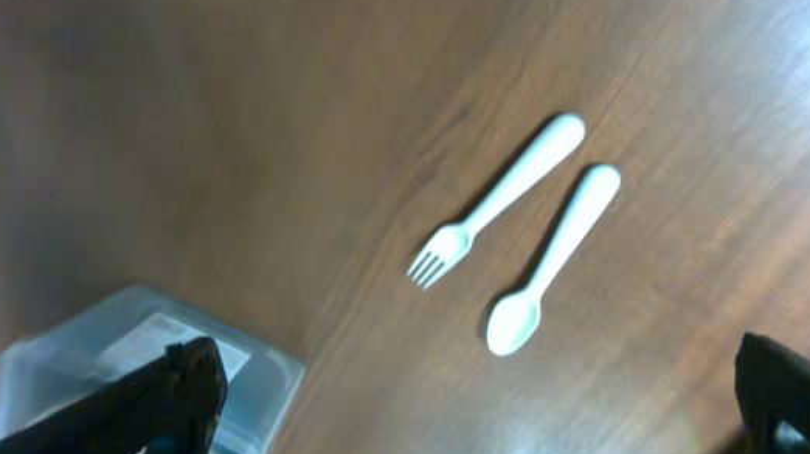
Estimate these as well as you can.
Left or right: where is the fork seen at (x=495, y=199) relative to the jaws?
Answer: right
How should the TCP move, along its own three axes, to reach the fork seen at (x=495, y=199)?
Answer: 1.7 centimeters to the right / 7.6 centimeters down / 22.3 centimeters forward
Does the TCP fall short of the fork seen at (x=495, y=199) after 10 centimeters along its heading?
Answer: yes
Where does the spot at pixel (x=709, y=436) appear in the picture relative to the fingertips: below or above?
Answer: below
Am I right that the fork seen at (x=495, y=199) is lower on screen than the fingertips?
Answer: no
